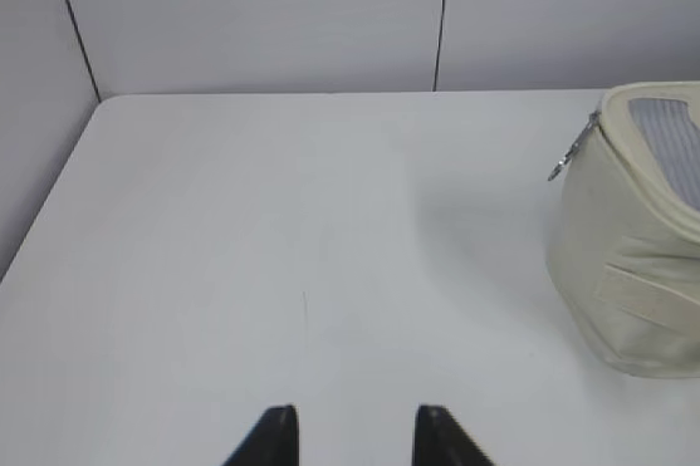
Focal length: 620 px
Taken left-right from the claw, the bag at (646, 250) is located 7 inches to the right.
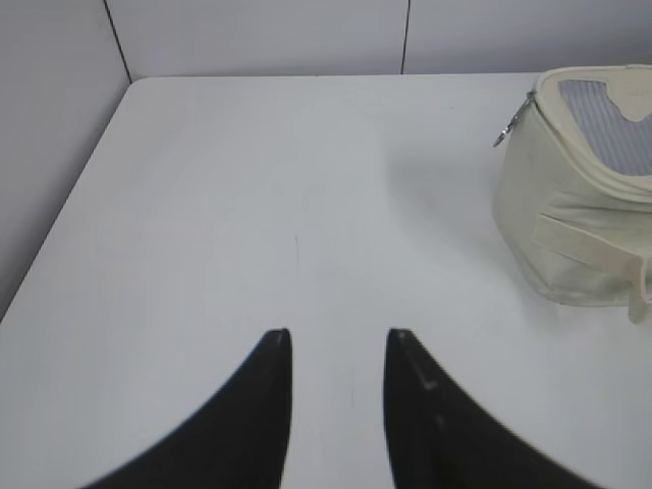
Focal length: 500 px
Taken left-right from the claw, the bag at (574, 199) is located 7 inches to the right.
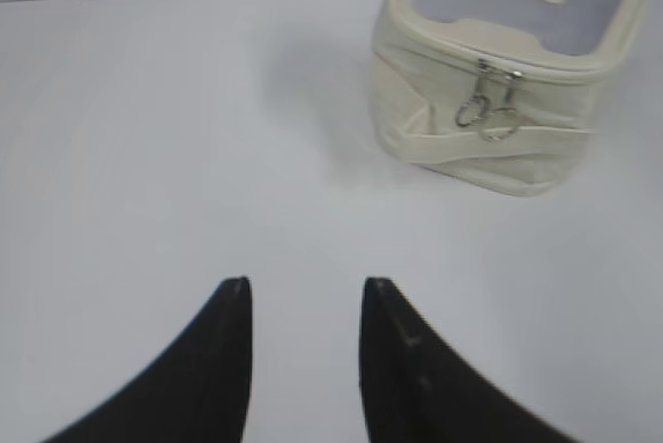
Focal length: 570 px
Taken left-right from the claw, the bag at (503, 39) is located 5 inches to the right.
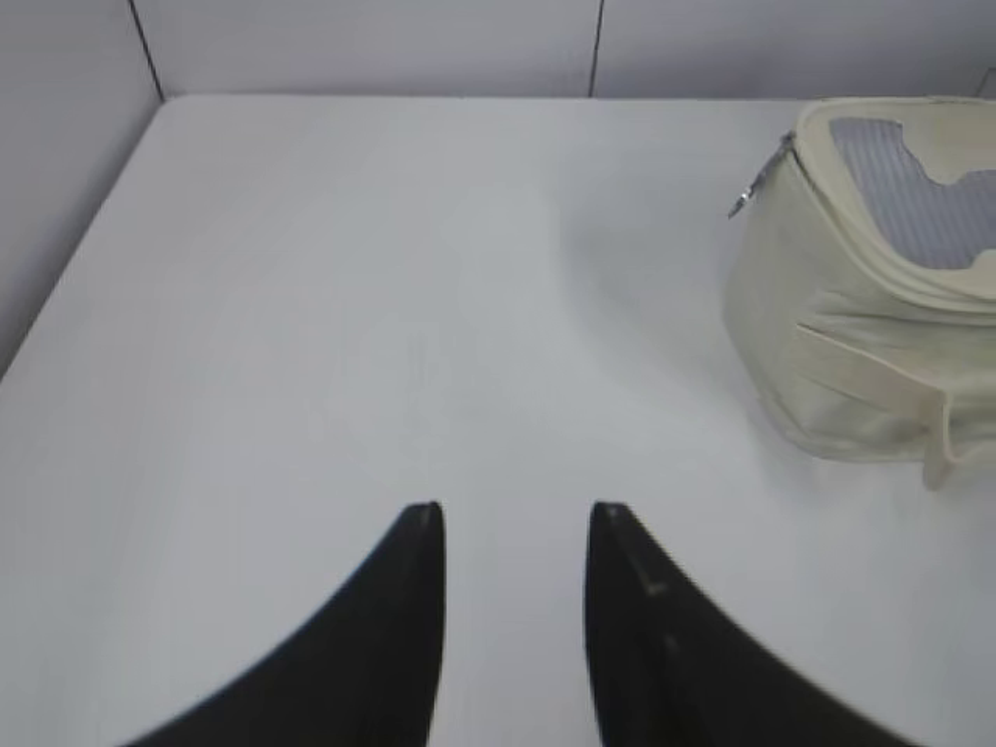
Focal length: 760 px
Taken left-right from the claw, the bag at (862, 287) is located 6 inches to the right.
